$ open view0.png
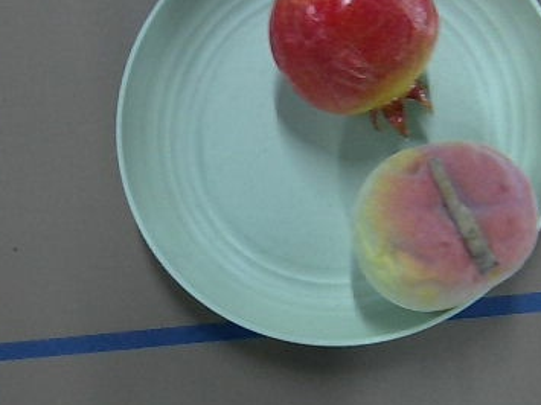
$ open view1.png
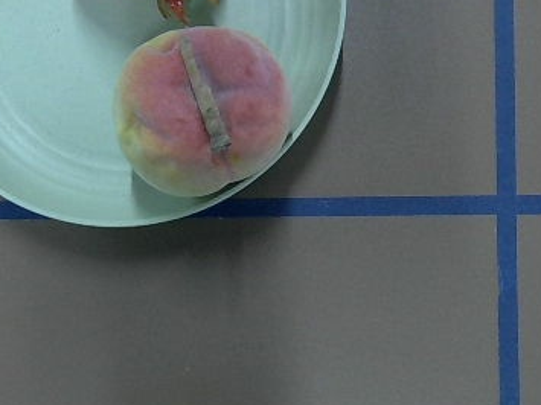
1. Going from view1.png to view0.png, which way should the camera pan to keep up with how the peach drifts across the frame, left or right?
right
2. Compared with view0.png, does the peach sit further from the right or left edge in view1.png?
right
